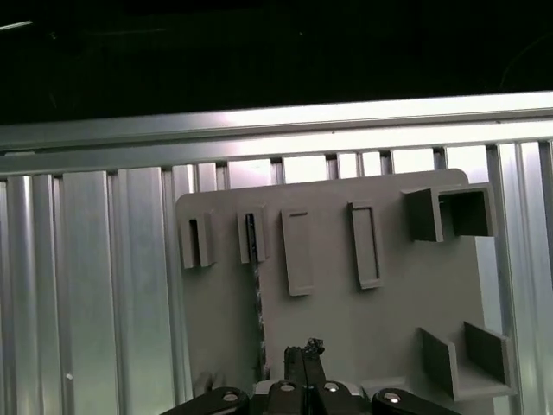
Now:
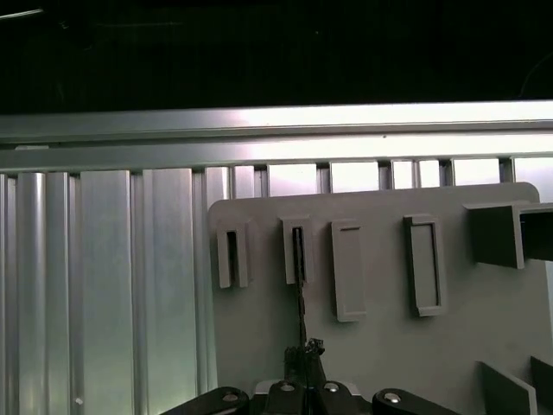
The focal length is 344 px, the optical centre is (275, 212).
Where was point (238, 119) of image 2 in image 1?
[200, 122]
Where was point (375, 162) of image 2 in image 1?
[322, 156]
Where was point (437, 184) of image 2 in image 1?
[379, 173]
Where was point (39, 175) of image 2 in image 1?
[26, 178]
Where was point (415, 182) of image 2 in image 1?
[359, 172]
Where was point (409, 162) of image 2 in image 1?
[354, 155]
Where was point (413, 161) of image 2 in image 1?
[357, 153]
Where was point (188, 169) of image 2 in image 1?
[158, 168]
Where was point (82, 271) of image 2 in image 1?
[67, 260]
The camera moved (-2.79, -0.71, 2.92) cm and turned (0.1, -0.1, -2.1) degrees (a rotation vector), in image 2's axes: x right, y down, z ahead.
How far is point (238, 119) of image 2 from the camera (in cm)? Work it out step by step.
Match in image 1: (200, 122)
Lens distortion: small
Corrected for the turn = (200, 122) rotated by (-0.1, 0.1, 2.1) degrees = (204, 120)
Parallax in x = 204 − 238 = -34 px
Pixels from centre = 204 − 275 = -71 px
Depth = (focal length × move right − pixels from centre × move ahead) / parallax = (344 × (-2.79) − (-71) × 2.92) / (-34) = (-959.76 − (-207.32)) / (-34) = -752.44 / (-34) = 22.1 cm
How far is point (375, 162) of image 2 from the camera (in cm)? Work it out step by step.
Match in image 1: (322, 156)
Lens distortion: small
Corrected for the turn = (322, 156) rotated by (-0.1, 0.1, 2.1) degrees = (325, 158)
Parallax in x = 325 − 375 = -50 px
Pixels from centre = 325 − 275 = 50 px
Depth = (focal length × move right − pixels from centre × move ahead) / parallax = (344 × (-2.79) − 50 × 2.92) / (-50) = (-959.76 − 146) / (-50) = -1105.76 / (-50) = 22.1 cm
